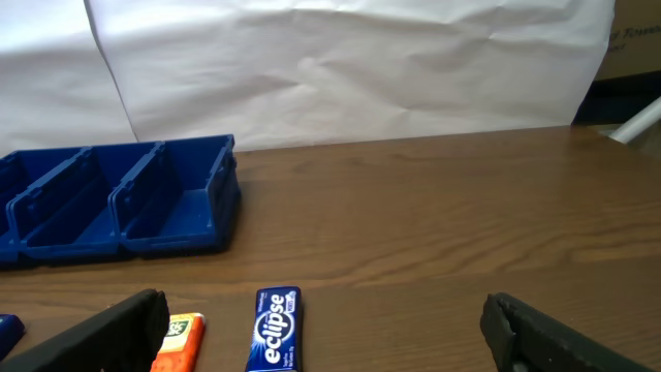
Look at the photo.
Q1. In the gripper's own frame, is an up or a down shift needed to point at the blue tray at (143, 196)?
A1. Move down.

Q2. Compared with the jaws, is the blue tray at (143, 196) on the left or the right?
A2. Left, judging by the image.

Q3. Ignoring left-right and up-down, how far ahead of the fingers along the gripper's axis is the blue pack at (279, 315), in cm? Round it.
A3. 11 cm forward.

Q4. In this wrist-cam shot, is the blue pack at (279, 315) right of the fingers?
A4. no

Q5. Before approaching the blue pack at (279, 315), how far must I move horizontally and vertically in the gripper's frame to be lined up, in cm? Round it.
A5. It's 4 cm left and 14 cm down.

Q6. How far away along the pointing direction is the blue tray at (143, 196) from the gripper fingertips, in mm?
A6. 258 mm or so.

